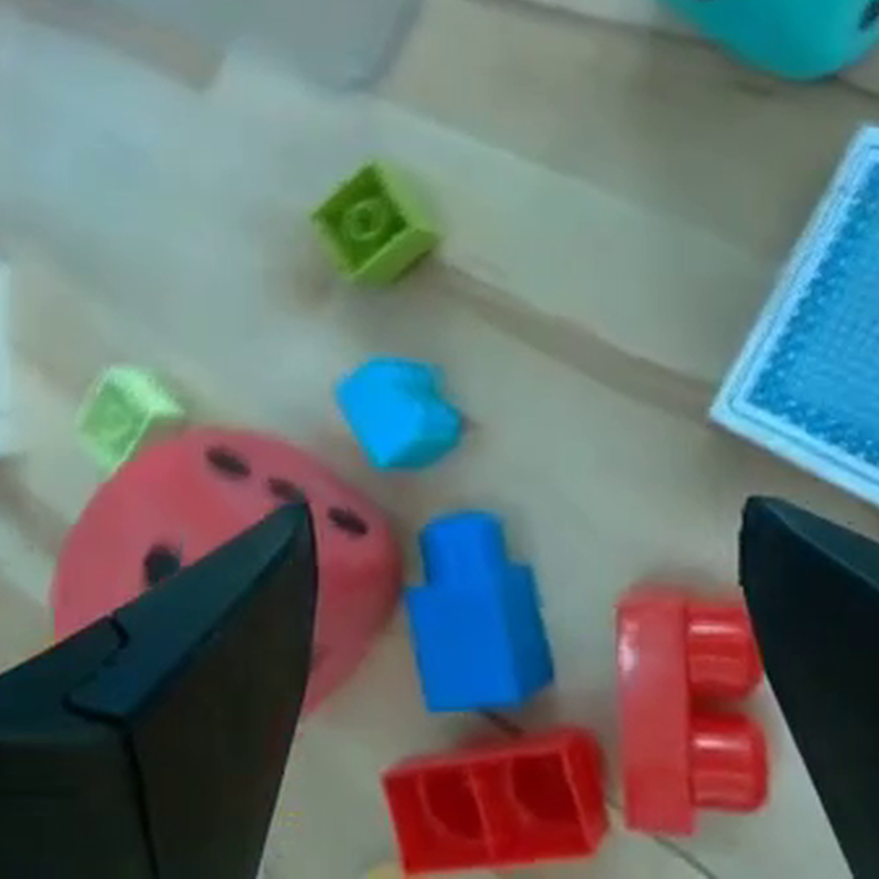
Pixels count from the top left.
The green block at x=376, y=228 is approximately 3.5 cm in width.
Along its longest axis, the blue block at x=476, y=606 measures 6.0 cm.
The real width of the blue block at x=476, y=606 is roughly 4.2 cm.
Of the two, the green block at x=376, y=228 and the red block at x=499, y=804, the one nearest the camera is the red block.
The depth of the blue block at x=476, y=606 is 25.7 cm.
